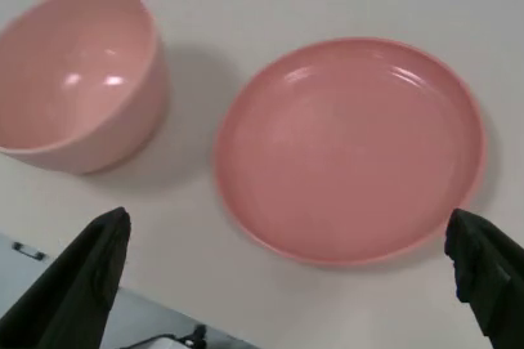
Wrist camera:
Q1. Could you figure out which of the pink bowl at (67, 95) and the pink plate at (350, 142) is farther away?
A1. The pink bowl

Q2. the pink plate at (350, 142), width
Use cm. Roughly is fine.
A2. ~17 centimetres

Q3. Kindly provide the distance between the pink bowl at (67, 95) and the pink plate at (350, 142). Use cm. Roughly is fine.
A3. ~23 centimetres

